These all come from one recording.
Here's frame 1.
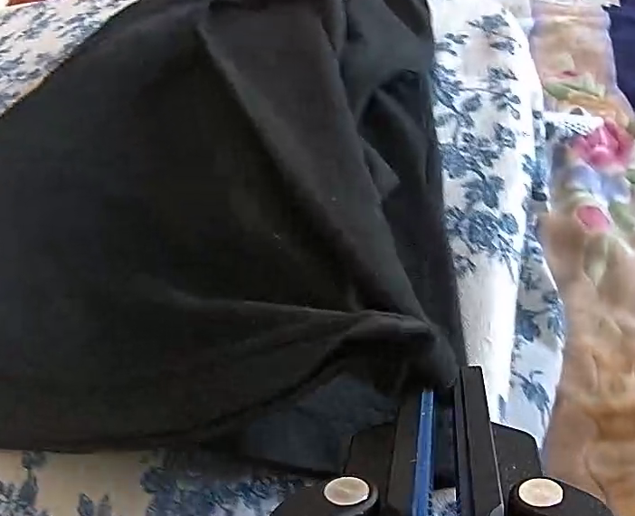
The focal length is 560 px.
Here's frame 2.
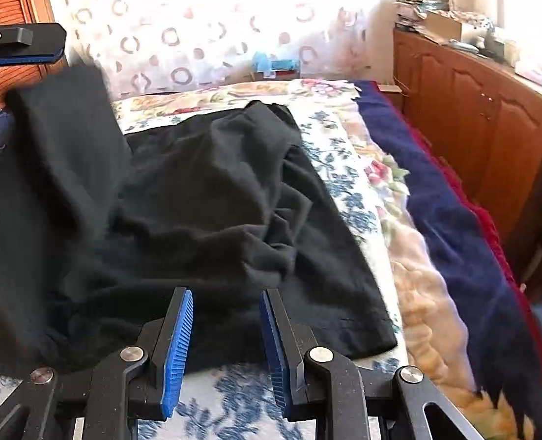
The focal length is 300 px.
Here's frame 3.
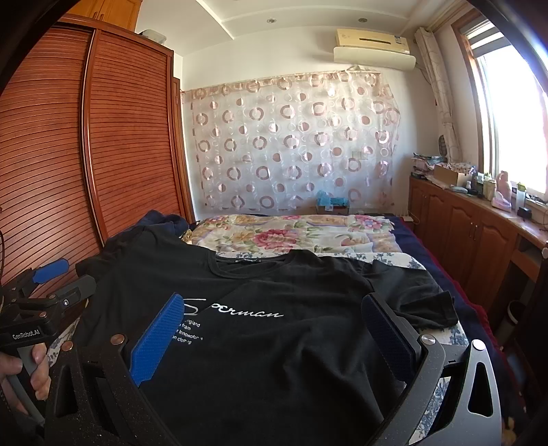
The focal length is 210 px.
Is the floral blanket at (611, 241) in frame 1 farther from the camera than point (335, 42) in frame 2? No
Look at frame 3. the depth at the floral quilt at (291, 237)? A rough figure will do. 120 cm
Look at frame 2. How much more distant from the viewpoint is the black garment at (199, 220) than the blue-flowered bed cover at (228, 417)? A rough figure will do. 8 cm
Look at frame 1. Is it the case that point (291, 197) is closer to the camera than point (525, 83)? Yes
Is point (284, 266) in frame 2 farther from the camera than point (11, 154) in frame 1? No
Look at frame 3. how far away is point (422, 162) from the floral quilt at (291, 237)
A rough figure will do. 141 cm
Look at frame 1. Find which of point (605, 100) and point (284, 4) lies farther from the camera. Point (605, 100)
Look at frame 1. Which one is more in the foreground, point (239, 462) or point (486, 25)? Point (239, 462)
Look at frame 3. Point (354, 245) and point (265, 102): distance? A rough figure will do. 156 cm
